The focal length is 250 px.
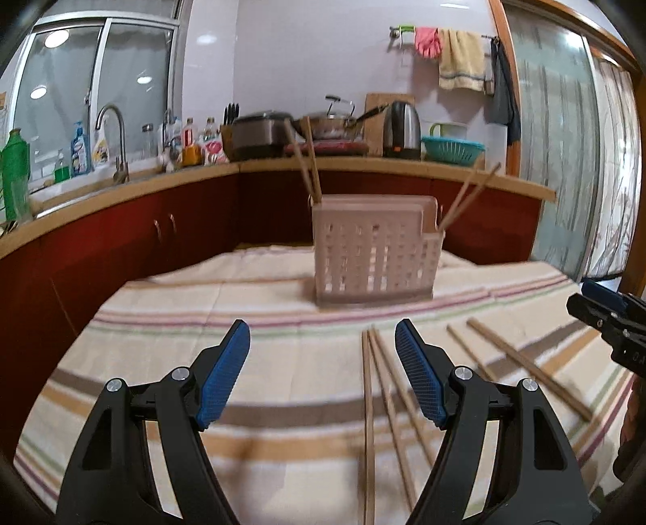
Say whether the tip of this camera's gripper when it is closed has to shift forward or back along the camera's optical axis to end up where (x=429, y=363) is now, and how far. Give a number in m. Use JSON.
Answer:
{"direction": "back", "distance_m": 0.049}

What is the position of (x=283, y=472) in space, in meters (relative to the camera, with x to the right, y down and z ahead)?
(-0.032, 0.166, 0.141)

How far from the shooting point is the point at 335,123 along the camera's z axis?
35.27 inches

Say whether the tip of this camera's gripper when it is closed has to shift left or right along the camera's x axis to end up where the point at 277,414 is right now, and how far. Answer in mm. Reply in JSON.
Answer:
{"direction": "left", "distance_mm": 42}

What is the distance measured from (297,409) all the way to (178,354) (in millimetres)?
163

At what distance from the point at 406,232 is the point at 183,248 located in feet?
2.352

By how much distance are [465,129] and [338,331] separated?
1027mm

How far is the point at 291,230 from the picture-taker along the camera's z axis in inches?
36.77

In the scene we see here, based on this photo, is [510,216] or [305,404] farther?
[510,216]

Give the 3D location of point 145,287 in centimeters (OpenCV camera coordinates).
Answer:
(-34.3, 5.1, 39.2)

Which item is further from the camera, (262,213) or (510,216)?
(262,213)

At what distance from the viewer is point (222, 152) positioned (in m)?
1.074

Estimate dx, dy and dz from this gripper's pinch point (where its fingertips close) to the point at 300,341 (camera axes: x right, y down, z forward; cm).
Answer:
(-2.8, 6.1, 15.7)

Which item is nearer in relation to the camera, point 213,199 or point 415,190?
point 415,190

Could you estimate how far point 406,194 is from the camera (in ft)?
2.295

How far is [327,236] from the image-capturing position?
303 millimetres

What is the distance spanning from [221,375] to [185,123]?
4.640ft

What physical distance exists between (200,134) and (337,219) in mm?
1175

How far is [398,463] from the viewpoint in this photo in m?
0.145

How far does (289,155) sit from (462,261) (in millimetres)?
767

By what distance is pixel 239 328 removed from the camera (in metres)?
0.106

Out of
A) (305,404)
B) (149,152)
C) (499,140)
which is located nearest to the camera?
(305,404)

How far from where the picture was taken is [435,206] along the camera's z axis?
0.343 meters

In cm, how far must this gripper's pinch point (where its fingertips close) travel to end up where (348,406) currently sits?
12.7

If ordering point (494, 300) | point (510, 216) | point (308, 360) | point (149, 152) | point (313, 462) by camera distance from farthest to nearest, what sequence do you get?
point (149, 152) → point (510, 216) → point (494, 300) → point (308, 360) → point (313, 462)

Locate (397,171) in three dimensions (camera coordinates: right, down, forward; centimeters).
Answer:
(21.8, -26.4, 67.6)

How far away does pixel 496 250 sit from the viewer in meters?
0.643
